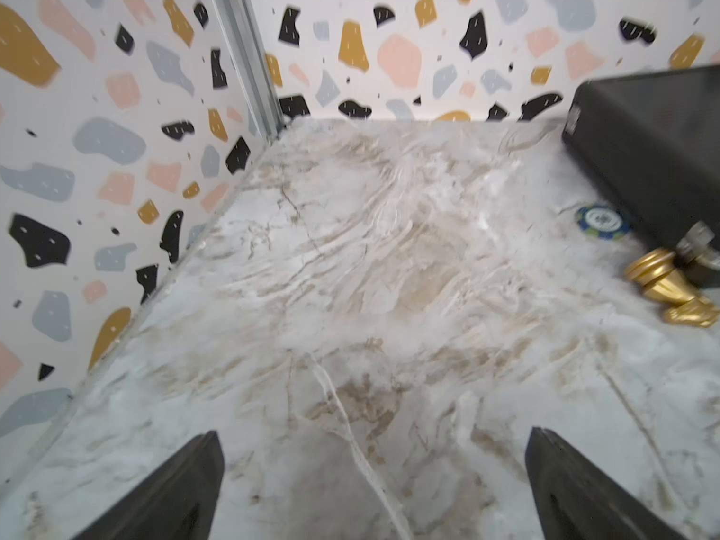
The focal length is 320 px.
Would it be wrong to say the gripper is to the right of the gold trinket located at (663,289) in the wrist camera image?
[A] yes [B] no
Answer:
A
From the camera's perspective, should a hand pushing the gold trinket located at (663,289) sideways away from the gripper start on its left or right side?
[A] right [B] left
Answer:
B
